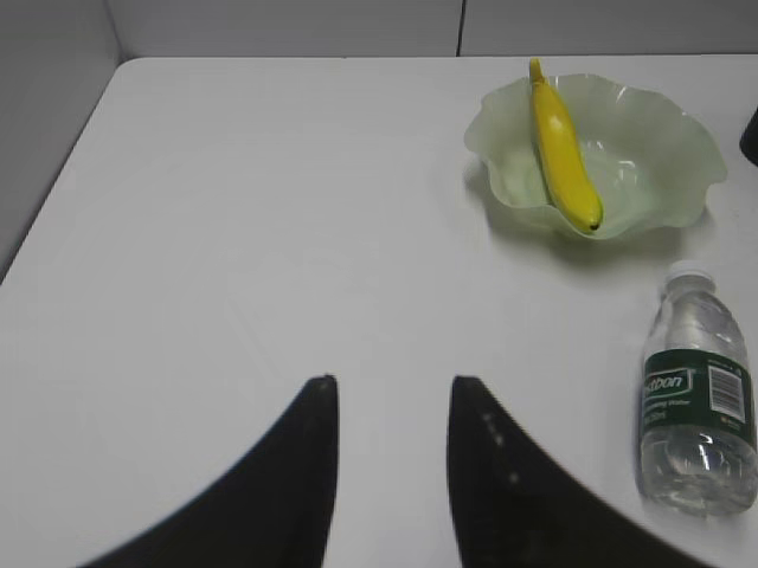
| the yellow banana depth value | 470 millimeters. |
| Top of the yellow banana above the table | 56 millimeters. |
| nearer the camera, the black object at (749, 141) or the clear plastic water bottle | The clear plastic water bottle. |
